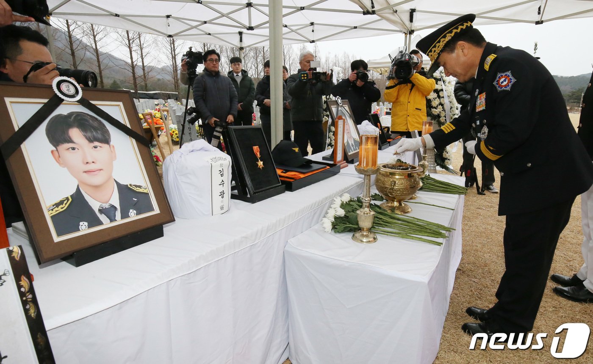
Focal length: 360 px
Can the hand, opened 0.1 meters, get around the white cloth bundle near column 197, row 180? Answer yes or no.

no

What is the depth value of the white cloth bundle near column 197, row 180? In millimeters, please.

In this image, the depth of the white cloth bundle near column 197, row 180 is roughly 1201 millimeters.

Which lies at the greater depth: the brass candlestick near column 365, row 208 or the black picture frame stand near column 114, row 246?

Of the brass candlestick near column 365, row 208 and the black picture frame stand near column 114, row 246, the one farther from the camera is the brass candlestick.

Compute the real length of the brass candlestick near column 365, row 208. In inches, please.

From one end to the other, the brass candlestick near column 365, row 208 is roughly 10.6 inches.

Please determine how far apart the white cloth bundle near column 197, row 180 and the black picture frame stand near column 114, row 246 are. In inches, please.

The 3D distance between the white cloth bundle near column 197, row 180 and the black picture frame stand near column 114, row 246 comes to 13.0 inches.

